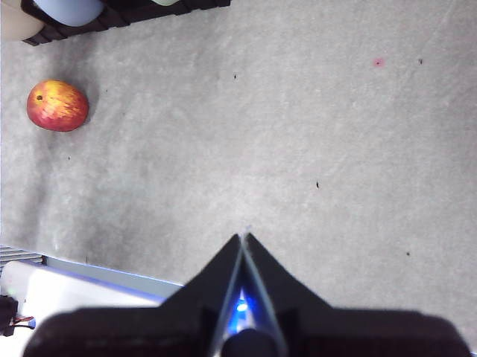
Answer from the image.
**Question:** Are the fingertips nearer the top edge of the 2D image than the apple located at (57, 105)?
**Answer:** No.

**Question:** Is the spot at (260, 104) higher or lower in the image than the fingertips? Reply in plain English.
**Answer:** In the image, the spot at (260, 104) appears higher than the fingertips.

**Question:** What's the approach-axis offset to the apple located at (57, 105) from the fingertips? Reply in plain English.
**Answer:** About 35.3 cm along the axis.

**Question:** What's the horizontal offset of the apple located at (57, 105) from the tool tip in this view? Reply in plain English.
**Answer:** About 25.5 cm left.

